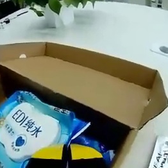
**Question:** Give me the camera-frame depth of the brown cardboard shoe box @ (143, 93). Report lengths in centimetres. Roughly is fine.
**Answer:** Depth: 21 cm.

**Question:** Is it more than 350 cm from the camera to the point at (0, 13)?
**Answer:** no

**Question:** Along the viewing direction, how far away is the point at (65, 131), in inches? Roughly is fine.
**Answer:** 5 in from the camera.

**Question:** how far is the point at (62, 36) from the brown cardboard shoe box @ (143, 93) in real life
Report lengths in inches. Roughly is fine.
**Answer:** Close to 15 in.

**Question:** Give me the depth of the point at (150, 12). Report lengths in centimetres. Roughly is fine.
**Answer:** I'd say 63 cm.

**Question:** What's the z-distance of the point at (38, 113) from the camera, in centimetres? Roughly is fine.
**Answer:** It's 16 cm away.

